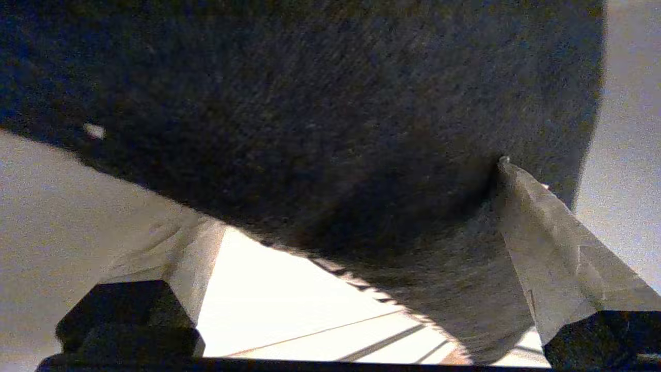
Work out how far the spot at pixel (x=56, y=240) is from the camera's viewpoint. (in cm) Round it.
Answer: 12 centimeters
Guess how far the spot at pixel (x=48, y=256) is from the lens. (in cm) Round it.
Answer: 12 centimeters
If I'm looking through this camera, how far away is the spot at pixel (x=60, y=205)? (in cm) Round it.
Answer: 12 centimeters
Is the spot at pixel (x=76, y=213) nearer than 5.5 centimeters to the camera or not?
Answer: no
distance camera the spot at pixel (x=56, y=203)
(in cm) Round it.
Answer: 12 centimeters
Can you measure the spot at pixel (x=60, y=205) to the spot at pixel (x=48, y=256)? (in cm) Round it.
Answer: 2 centimeters
